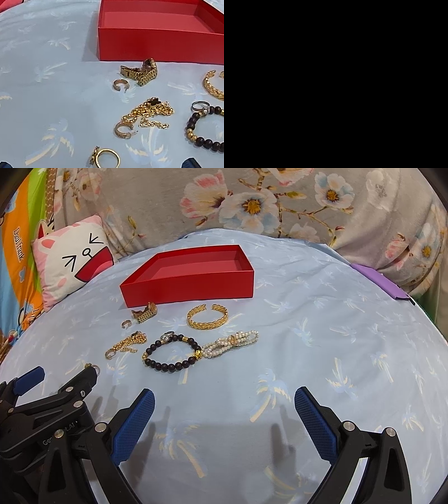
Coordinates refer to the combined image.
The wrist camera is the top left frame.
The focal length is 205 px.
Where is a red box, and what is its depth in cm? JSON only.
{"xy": [172, 47], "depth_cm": 25.9}
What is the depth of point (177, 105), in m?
0.207
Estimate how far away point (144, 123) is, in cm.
19.1
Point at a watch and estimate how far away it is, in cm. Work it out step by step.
Location: (140, 73)
Endpoints: (125, 77), (157, 69)
Apparent size = sqrt((157 - 125)**2 + (77 - 69)**2) = 33 px
Physical size ~ 4.1 cm
Distance = focal length * physical size / apparent size = 205 * 4.1 / 33 = 25.5 cm
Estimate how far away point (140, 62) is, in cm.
27.7
